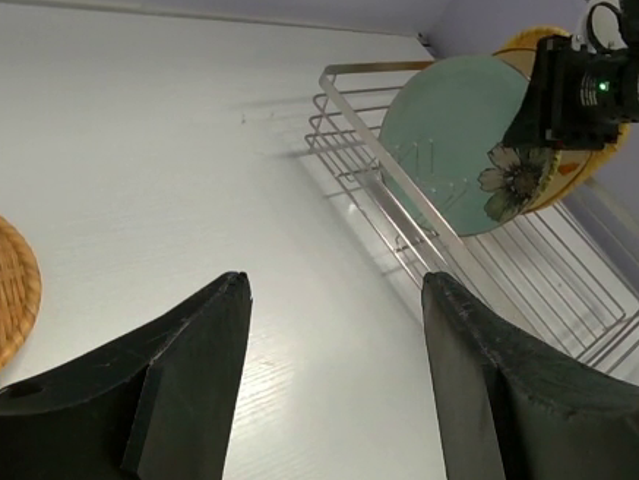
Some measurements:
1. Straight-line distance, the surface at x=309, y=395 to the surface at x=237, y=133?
30.7 cm
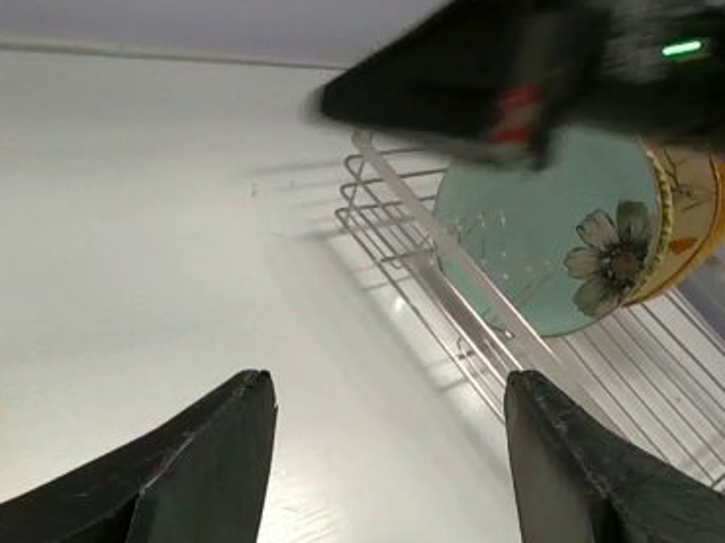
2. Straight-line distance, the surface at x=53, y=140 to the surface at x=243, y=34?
27.1 cm
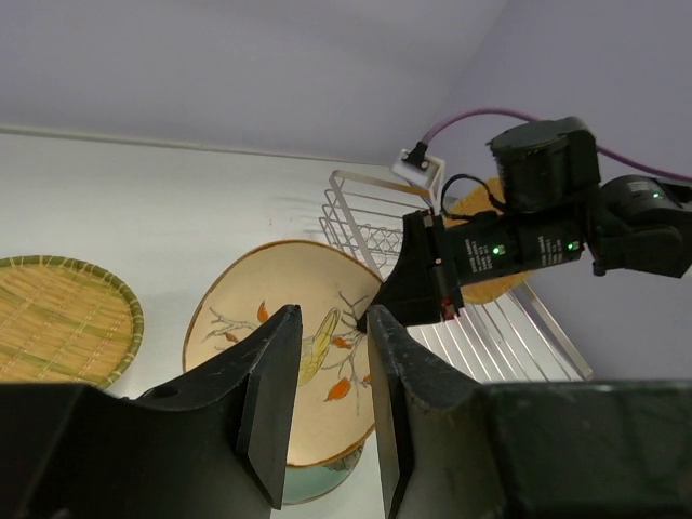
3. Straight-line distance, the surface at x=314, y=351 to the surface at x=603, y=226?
26.6 cm
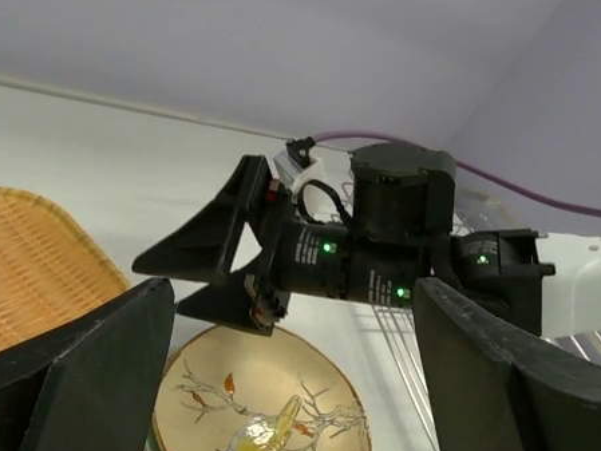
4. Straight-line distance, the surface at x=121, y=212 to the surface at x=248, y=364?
22.4 cm
